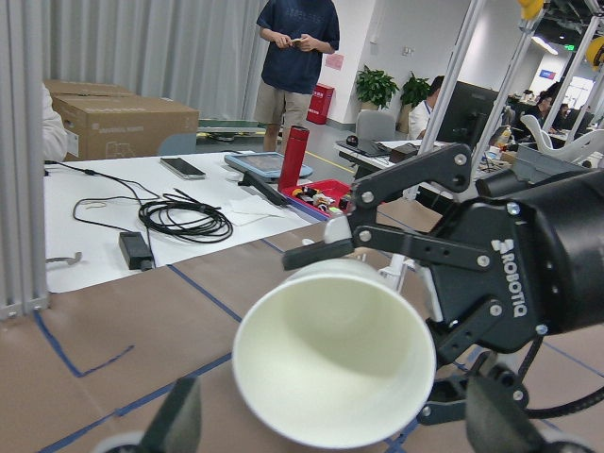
The gap between the jaw tips and the cup near (334,356) is about 7.8 cm.
